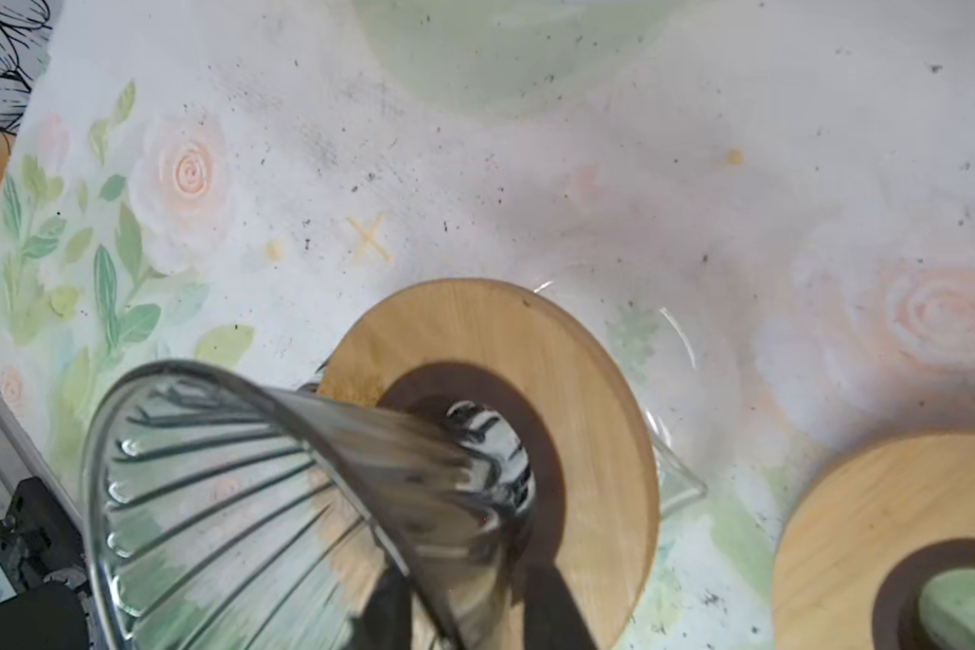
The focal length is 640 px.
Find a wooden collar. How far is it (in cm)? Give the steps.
Position in the image: (461, 325)
Opposite edges: (385, 299), (656, 546)
Span in pixels = sqrt((656 - 385)^2 + (546 - 299)^2) = 367 px
Real span: about 8.8 cm
Depth = focal length * real span / span in pixels = 640 * 8.8 / 367 = 15.3 cm
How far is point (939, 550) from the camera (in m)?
0.197
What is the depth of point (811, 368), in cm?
23.6
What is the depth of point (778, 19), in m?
0.244
